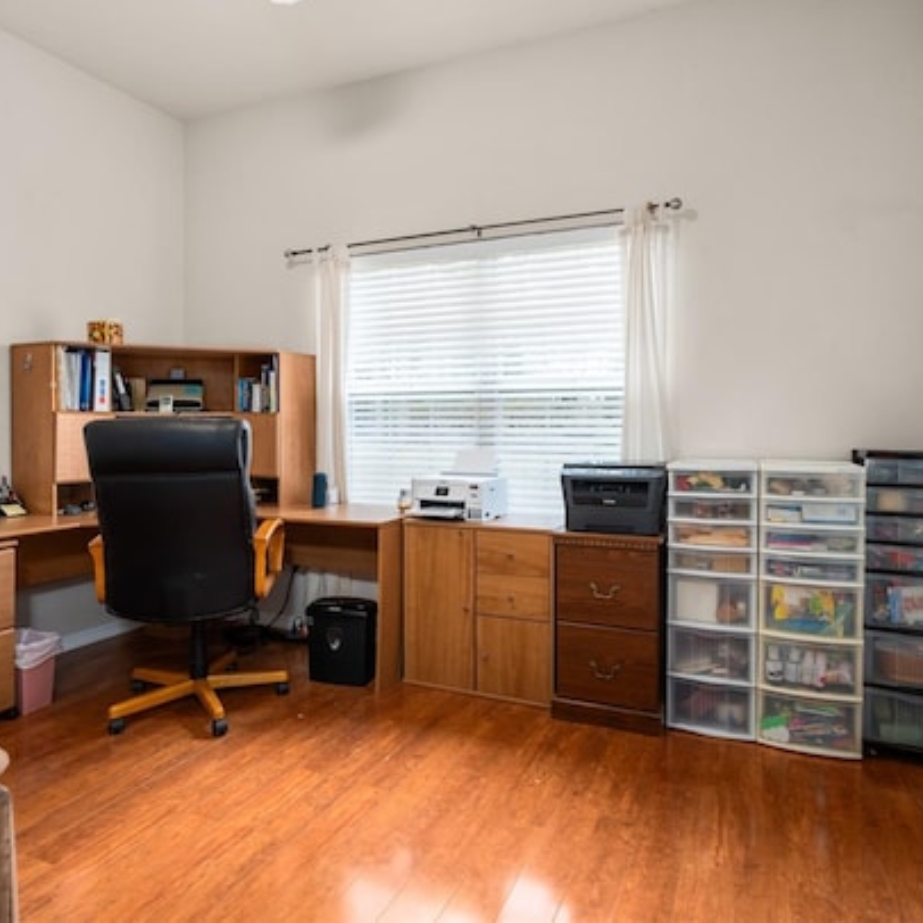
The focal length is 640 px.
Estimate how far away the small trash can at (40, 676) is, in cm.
267.1
